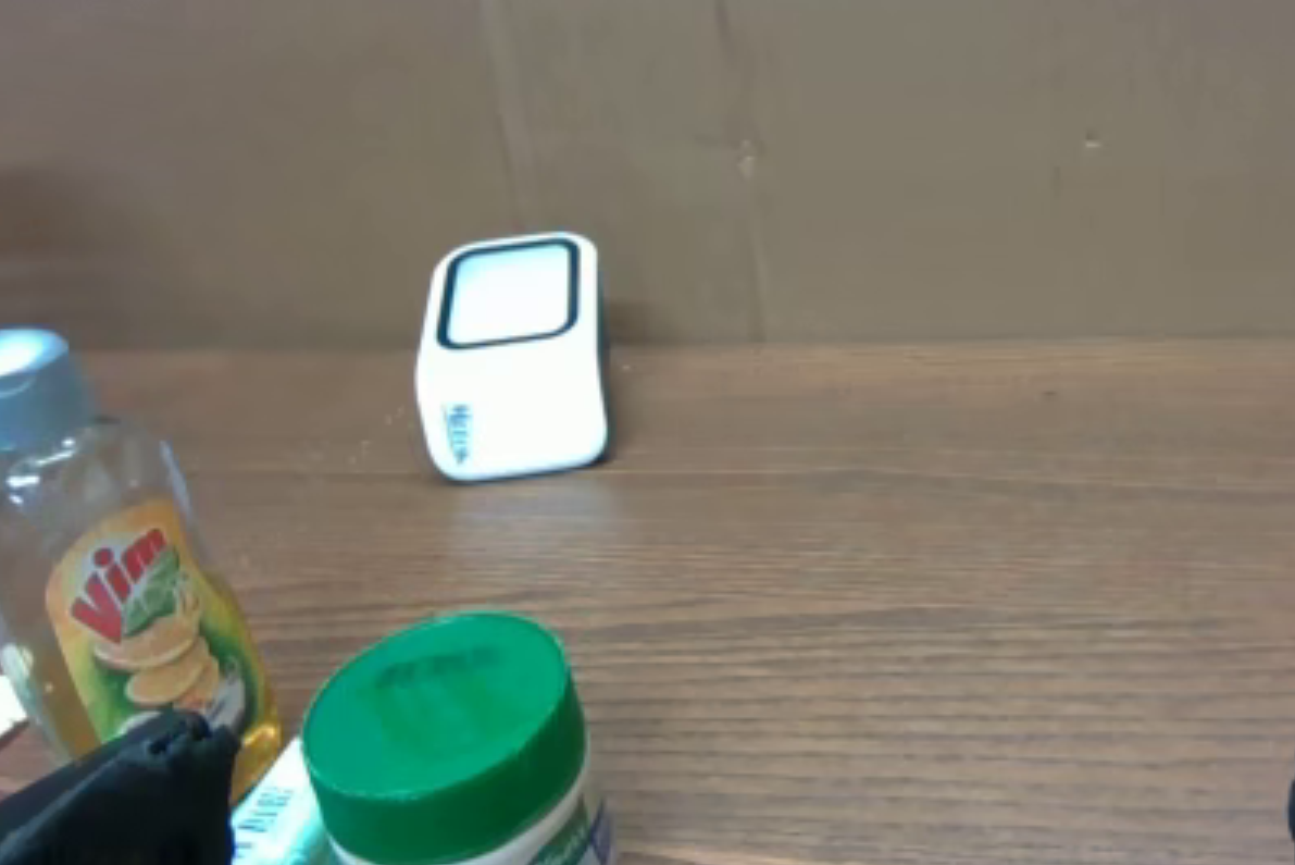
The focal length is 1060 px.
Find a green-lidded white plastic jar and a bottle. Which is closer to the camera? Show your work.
Green-lidded white plastic jar: at (448, 736), depth: about 25.1 cm
Bottle: at (106, 602), depth: about 30.6 cm
Comparison: 25.1 < 30.6
Closer to the camera: green-lidded white plastic jar
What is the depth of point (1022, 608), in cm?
40.1
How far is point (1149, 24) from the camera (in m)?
0.54
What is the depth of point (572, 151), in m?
0.63
